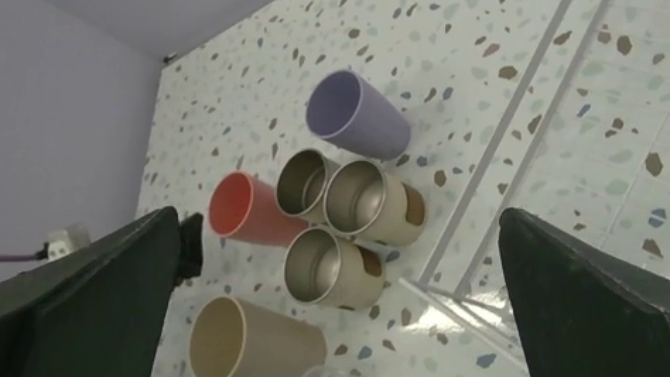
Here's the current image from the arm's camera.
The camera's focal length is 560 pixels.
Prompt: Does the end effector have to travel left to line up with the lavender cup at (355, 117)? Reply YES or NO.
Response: NO.

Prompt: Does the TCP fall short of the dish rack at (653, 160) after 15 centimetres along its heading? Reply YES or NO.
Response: YES.

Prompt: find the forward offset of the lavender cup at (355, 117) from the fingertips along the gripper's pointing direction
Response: 0.297 metres.

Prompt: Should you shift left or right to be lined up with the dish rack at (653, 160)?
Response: Right.

